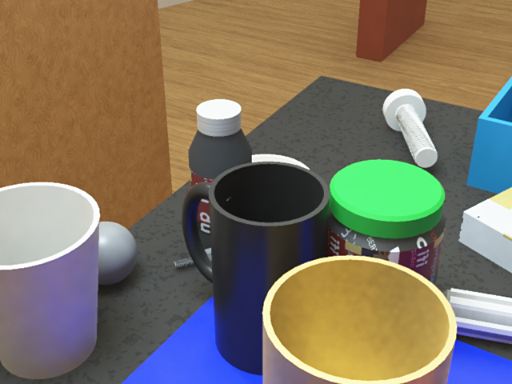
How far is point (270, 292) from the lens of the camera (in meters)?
0.34

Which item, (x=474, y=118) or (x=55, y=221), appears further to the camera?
(x=474, y=118)

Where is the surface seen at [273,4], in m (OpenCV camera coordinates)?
(0.081, -0.881, 3.412)

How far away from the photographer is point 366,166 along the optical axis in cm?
43.0

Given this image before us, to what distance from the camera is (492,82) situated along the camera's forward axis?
2.64 m

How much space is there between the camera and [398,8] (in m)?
2.80

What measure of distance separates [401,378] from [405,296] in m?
0.07

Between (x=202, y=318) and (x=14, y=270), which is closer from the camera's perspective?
(x=14, y=270)

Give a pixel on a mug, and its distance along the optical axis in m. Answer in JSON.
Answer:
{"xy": [254, 245], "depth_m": 0.376}

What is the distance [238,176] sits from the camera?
16.52 inches

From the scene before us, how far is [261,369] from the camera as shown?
423 mm

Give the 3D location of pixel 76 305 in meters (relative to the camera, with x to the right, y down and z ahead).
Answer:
(-0.100, 0.063, 0.404)

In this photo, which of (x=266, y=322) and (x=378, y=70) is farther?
(x=378, y=70)

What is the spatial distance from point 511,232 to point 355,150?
189 mm

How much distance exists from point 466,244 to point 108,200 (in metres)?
0.50

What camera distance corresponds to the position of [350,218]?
39.6 centimetres

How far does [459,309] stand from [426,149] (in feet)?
0.63

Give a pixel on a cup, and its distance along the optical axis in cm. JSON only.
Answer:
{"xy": [50, 286], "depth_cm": 38.3}

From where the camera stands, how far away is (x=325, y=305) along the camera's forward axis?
0.37 m
